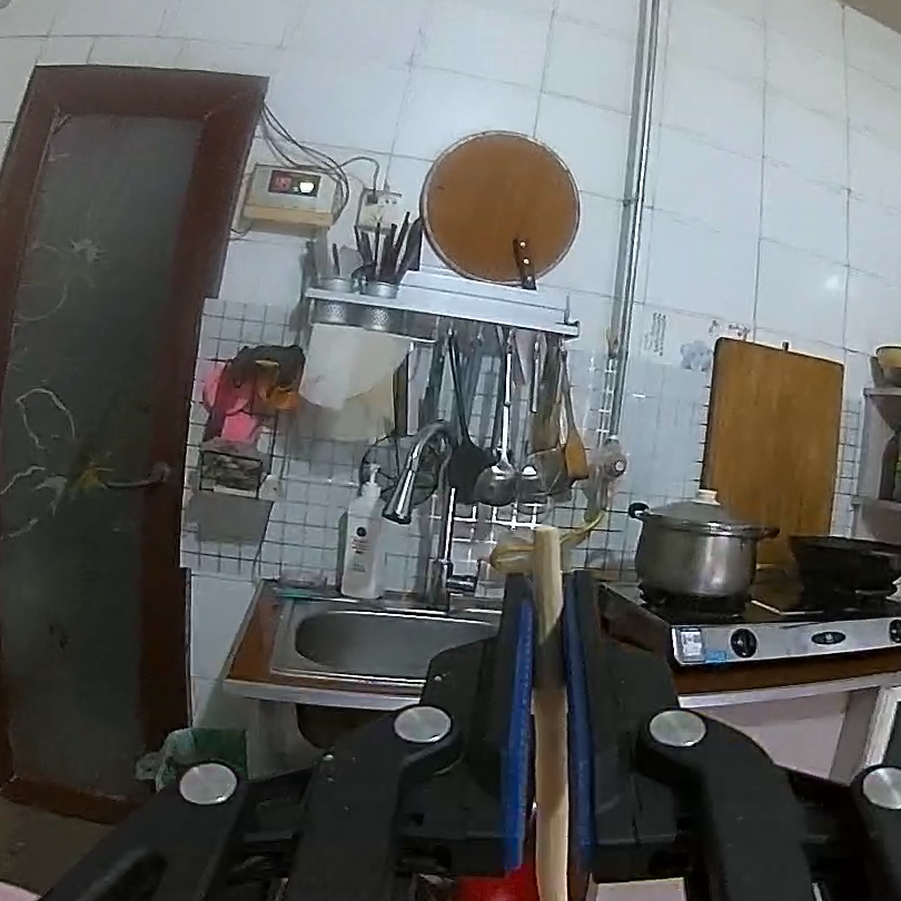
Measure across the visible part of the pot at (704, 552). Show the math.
True span ≈ 25.1 cm
Opposite edges: (635, 553), (763, 538)
Span in the image = √((763 − 635)² + (553 − 538)²) = 129 px
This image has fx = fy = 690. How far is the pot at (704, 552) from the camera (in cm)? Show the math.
Depth = focal length × true span / span in the image = 690 × 25.1 / 129 = 134.3 cm
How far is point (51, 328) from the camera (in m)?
1.259
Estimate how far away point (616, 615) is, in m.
1.379
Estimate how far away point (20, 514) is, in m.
1.241
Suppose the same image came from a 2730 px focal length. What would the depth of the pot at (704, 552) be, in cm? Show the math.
Depth = focal length × true span / span in the image = 2730 × 25.1 / 129 = 531.2 cm
